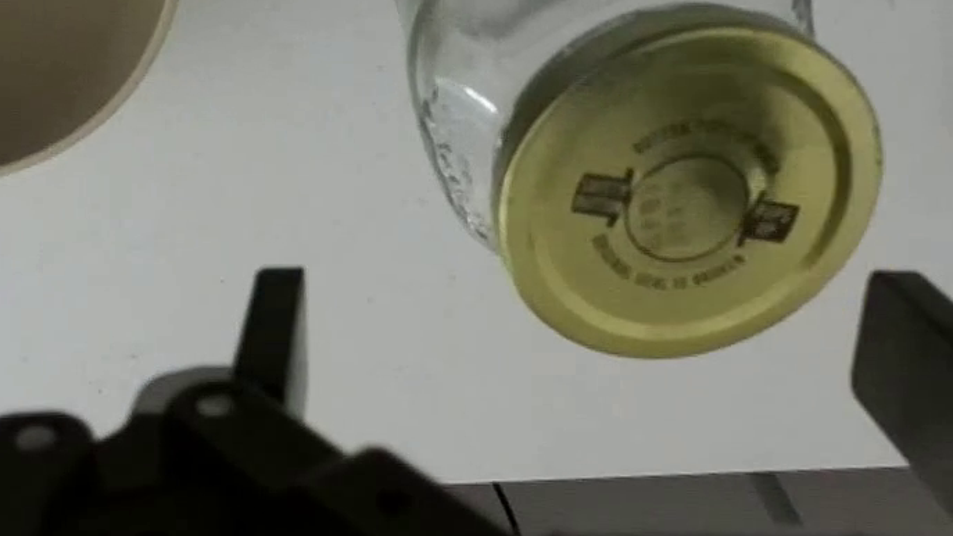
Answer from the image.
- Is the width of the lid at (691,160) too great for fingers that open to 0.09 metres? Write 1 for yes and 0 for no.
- 0
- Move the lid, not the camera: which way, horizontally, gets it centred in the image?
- Left.
